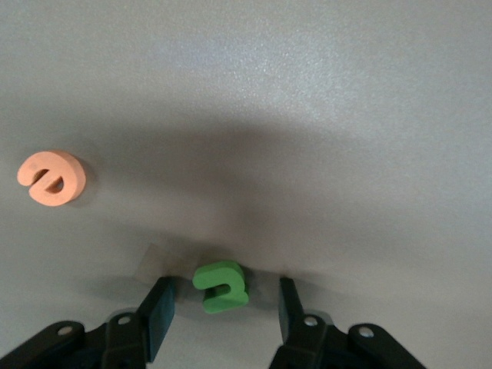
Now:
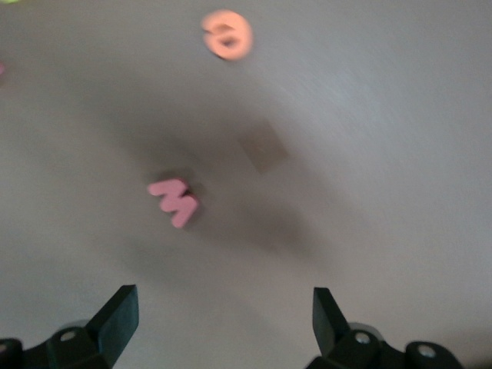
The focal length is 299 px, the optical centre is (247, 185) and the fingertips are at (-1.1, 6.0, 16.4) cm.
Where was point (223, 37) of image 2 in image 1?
[44, 185]
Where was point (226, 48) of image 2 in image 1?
[52, 193]
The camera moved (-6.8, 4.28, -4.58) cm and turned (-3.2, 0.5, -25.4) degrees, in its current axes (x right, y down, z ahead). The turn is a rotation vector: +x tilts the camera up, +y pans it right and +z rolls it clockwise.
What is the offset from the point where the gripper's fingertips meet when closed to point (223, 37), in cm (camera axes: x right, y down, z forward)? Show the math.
Same point in image 1: (44, 185)
Lens distortion: small
Without the rotation = (44, 185) rotated by (3.2, -0.5, 25.4) degrees = (62, 80)
Disparity in x = 62 - 223 = -161 px
Pixels from centre = 62 - 247 = -185 px
Depth = (focal length * move right - pixels from centre * move ahead) / disparity = (299 * (-6.8) - (-185) * (-4.58)) / (-161) = (-2033.2 - 847.3) / (-161) = -2880.5 / (-161) = 17.9 cm
Right of the camera: about -1.5 cm
Down from the camera: about -9.0 cm
Offset = (right, down, depth) - fingertips = (-1.5, -9.0, 17.9) - (-1.1, 6.0, 16.4) = (-0.4, -15.0, 1.5) cm
Between the fingers? no
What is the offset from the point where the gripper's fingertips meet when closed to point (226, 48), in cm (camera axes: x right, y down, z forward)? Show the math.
Same point in image 1: (52, 193)
Lens distortion: small
Without the rotation = (52, 193) rotated by (3.2, -0.5, 25.4) degrees = (66, 91)
Disparity in x = 66 - 226 = -160 px
Pixels from centre = 66 - 247 = -181 px
Depth = (focal length * move right - pixels from centre * move ahead) / disparity = (299 * (-6.8) - (-181) * (-4.58)) / (-160) = (-2033.2 - 828.98) / (-160) = -2862.18 / (-160) = 17.9 cm
Right of the camera = (x - centre x) * depth / focal length = (226 - 247) * 17.9 / 299 = -1.3 cm
Down from the camera = (y - centre y) * depth / focal length = (48 - 185) * 17.9 / 299 = -8.2 cm
Offset = (right, down, depth) - fingertips = (-1.3, -8.2, 17.9) - (-1.1, 6.0, 16.4) = (-0.2, -14.2, 1.5) cm
Between the fingers? no
